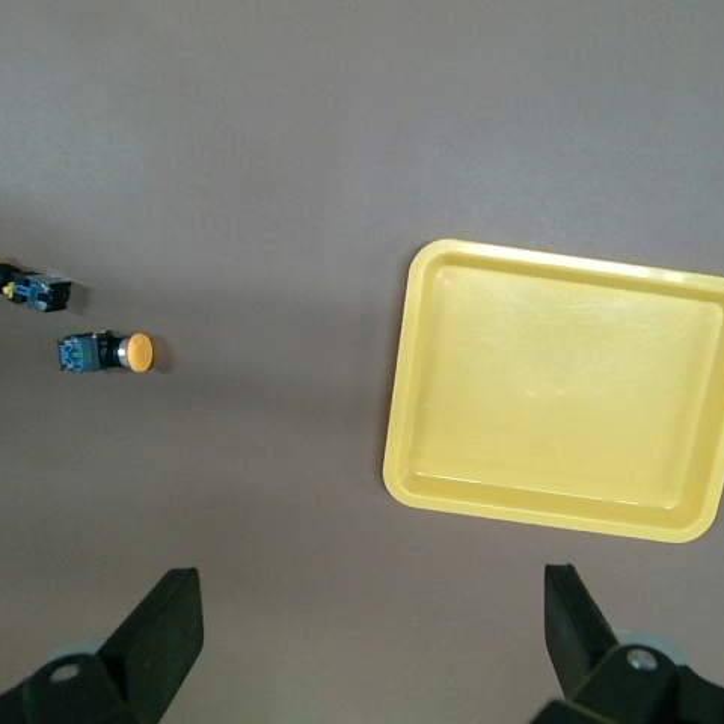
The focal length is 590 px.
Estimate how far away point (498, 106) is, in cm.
53.5
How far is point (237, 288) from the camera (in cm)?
57.5
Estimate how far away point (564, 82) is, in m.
0.530
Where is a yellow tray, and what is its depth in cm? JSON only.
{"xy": [570, 391], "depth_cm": 58.4}
